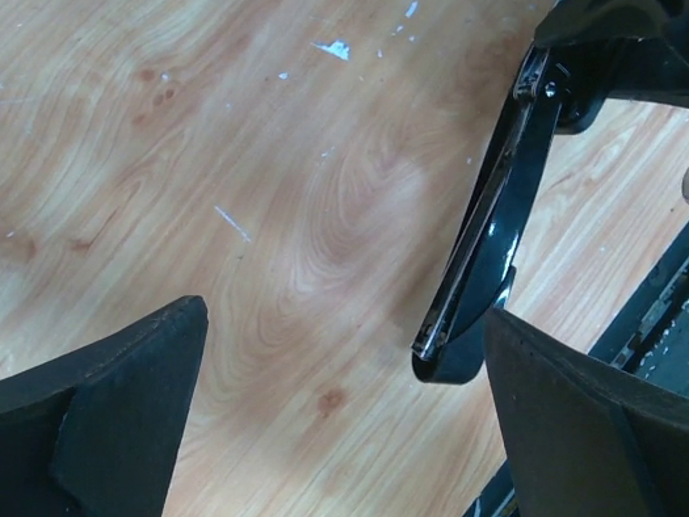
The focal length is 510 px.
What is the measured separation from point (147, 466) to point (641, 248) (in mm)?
299

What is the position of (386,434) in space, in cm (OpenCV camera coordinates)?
(2.3, 9.6, 28.0)

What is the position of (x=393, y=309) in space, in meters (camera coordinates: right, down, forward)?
(0.025, 0.026, 0.267)

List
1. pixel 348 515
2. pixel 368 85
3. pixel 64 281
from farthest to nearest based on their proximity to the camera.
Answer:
pixel 348 515 > pixel 368 85 > pixel 64 281

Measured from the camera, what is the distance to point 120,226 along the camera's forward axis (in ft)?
0.732

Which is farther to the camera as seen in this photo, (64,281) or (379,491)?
(379,491)

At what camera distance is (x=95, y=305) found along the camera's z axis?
226 mm

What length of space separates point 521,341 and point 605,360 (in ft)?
0.811

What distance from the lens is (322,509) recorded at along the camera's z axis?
27.7 centimetres

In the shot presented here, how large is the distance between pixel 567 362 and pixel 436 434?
205 millimetres

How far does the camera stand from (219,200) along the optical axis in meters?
0.233

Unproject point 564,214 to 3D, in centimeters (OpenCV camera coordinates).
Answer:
(12.4, -2.5, 28.6)

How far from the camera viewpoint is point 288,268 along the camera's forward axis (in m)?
0.248

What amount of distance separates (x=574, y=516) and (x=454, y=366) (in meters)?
0.152

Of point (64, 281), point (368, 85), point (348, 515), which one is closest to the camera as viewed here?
point (64, 281)

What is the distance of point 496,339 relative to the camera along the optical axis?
136mm

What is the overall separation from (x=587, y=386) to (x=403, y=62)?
0.644 ft

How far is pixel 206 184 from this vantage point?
0.230 metres

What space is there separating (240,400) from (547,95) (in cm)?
20.2

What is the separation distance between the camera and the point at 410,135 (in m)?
0.253

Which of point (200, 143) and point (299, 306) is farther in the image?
point (299, 306)

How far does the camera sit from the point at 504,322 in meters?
0.130

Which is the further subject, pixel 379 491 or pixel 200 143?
pixel 379 491
